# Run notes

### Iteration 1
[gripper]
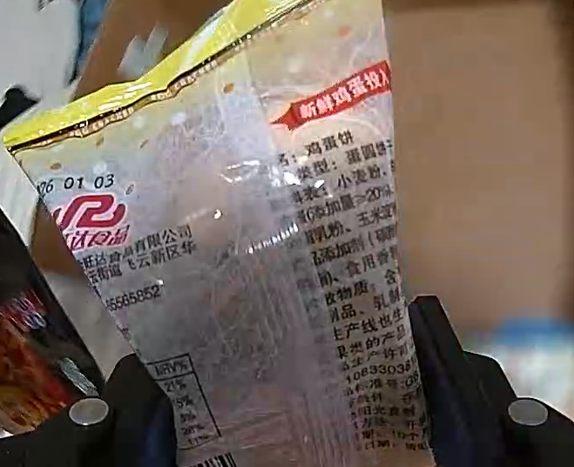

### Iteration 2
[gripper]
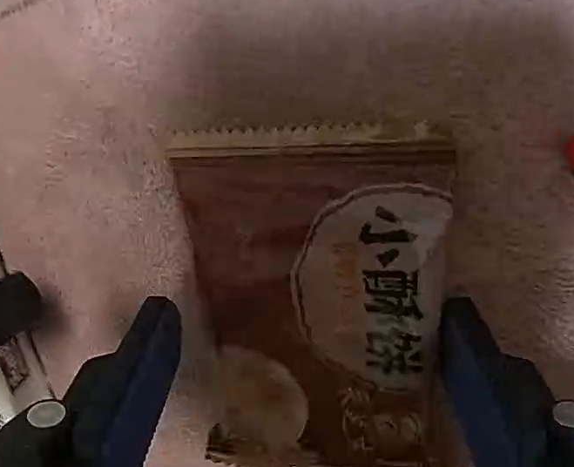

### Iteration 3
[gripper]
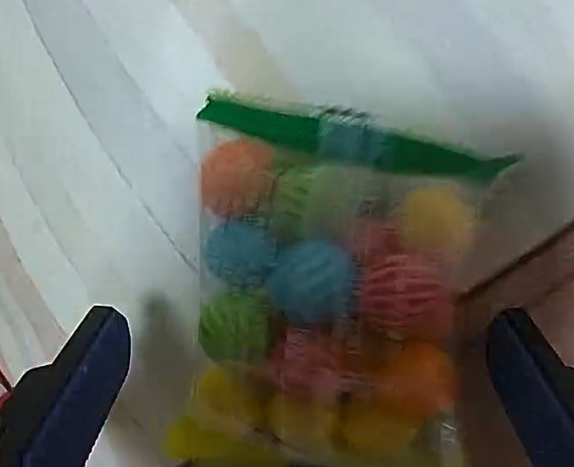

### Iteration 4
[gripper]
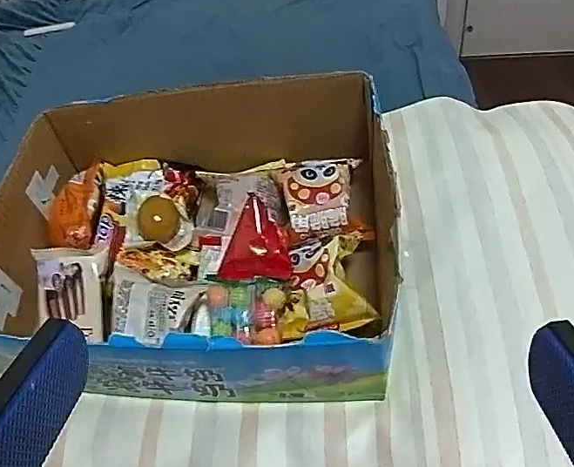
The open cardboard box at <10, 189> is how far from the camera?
480 mm.
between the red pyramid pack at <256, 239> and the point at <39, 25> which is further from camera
The point at <39, 25>.
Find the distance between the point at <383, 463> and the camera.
383 mm.
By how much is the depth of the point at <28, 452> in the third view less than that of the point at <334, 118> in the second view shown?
39 mm.
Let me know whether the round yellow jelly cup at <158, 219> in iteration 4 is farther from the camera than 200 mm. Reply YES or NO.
YES.
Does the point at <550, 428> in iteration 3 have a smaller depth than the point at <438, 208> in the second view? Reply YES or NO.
YES.
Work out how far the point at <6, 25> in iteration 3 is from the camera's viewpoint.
168 mm.
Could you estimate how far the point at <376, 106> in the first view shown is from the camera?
76 mm.
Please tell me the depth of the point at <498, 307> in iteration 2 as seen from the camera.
116 mm.
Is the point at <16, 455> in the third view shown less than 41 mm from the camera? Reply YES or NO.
NO.
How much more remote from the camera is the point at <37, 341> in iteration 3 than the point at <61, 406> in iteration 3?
79 mm.
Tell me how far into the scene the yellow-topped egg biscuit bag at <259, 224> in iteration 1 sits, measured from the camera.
80 mm.
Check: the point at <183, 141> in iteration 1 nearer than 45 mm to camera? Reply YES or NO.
NO.
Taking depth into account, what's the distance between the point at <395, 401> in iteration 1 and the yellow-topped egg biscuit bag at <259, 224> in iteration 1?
47 mm.
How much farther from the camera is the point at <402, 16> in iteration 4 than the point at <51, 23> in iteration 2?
1392 mm.
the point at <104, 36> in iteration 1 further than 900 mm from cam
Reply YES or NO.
NO.
